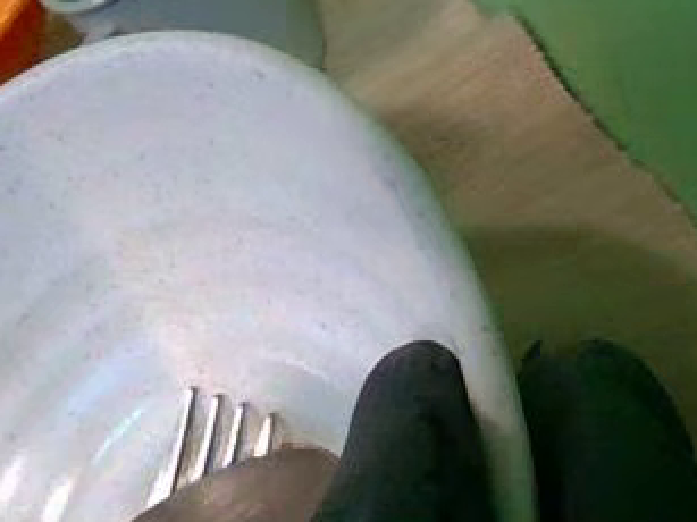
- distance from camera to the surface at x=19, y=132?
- 15.7 cm.
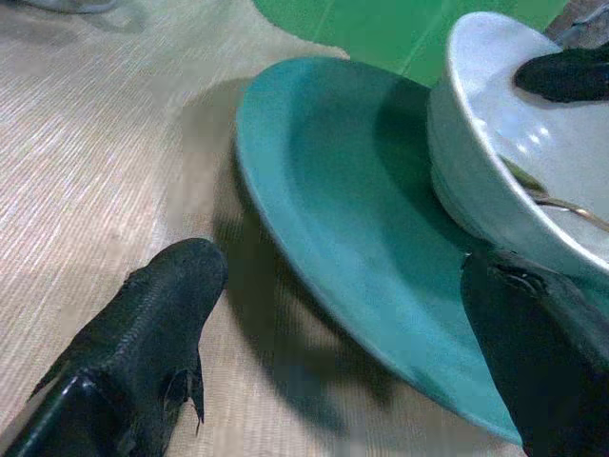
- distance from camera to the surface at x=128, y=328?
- 6.2 cm.
